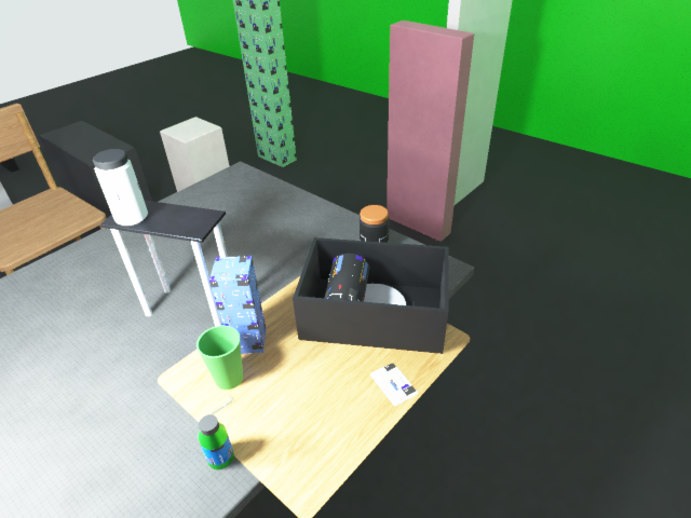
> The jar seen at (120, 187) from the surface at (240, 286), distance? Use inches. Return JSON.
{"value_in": 11.0}
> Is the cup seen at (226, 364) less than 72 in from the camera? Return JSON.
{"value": true}
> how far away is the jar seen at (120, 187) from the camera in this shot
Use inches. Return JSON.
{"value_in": 35.9}
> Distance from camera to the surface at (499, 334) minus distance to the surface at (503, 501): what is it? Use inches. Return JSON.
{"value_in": 21.5}
